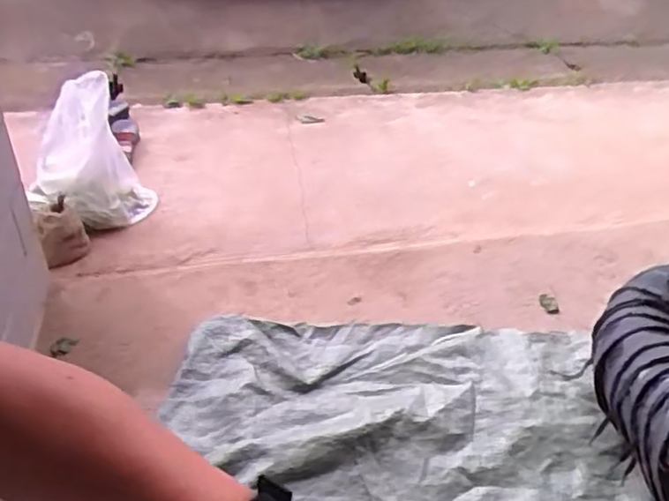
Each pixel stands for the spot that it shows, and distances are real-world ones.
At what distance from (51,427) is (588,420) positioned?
0.896m

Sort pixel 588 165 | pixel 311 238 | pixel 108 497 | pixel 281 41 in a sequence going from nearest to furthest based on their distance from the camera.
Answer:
pixel 108 497 < pixel 311 238 < pixel 588 165 < pixel 281 41

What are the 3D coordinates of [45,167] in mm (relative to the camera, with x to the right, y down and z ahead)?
(-550, -159, 1250)

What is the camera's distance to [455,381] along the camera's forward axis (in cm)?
106.9

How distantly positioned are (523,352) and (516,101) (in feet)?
3.839

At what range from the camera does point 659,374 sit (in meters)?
0.901

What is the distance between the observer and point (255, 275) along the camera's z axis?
1252 millimetres

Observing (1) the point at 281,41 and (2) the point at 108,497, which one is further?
(1) the point at 281,41

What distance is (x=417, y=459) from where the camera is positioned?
95.8 centimetres

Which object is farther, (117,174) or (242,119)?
(242,119)

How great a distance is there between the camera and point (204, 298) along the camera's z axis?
1.213 m

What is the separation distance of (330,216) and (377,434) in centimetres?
62.2

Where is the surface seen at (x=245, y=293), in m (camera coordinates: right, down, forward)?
(-0.166, 0.080, 1.230)

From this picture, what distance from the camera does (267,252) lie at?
1.370m

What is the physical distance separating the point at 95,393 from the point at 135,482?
0.173 feet

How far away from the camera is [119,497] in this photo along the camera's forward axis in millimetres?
328

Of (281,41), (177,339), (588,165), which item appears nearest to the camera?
(177,339)

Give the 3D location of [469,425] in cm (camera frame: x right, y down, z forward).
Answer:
(20.5, 26.7, 100.3)

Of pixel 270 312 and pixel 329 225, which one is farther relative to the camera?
pixel 329 225

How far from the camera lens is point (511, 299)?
4.229 ft

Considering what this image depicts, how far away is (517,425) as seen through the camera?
1.002m

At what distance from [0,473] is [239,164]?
1.374 metres

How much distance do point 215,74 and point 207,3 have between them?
1.307 feet
